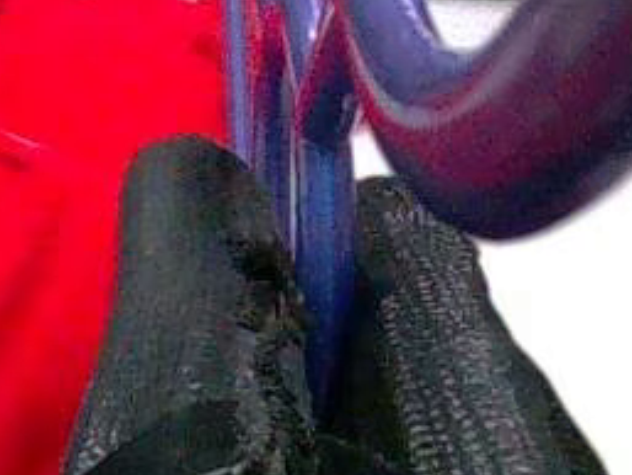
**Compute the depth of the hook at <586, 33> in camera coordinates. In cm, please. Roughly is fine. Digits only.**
4

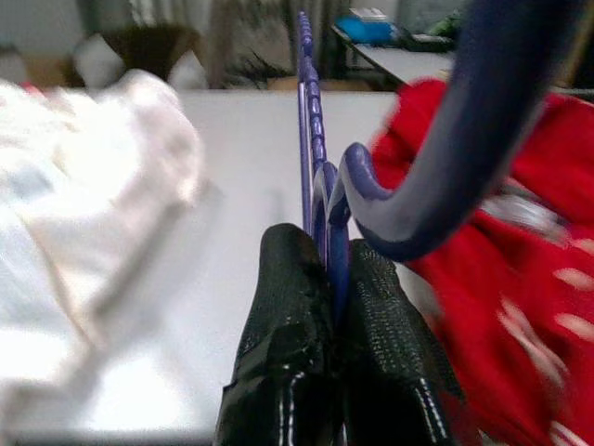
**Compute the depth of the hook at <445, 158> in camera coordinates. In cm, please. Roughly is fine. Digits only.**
4

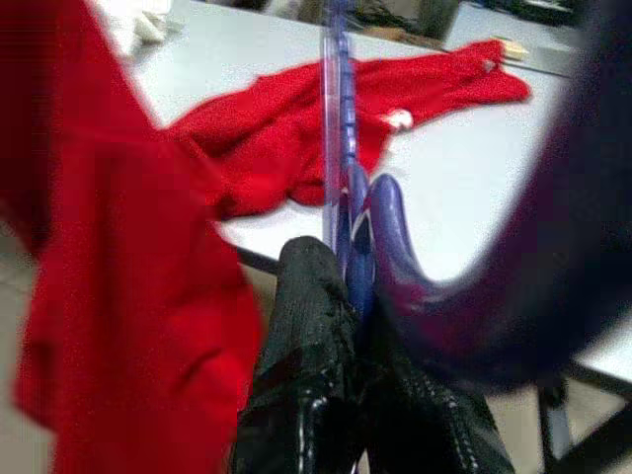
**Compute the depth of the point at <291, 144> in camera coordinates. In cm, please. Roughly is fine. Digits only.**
35

